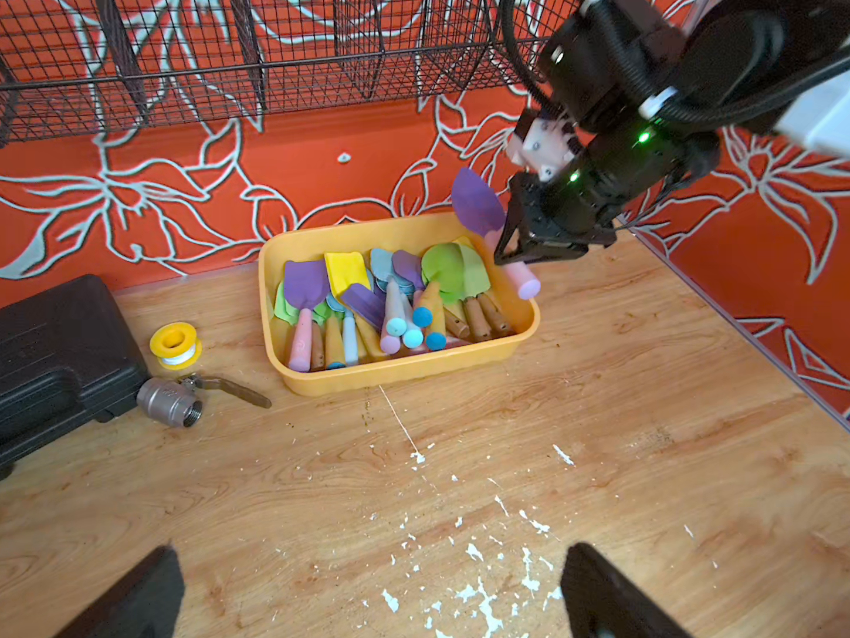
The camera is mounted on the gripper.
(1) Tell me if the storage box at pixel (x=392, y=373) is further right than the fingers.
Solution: Yep
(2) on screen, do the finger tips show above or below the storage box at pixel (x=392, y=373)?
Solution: Below
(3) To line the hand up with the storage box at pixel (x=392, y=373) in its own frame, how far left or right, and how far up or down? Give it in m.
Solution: Right 0.029 metres / down 0.164 metres
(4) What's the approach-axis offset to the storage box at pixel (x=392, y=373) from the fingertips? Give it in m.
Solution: 0.352 metres
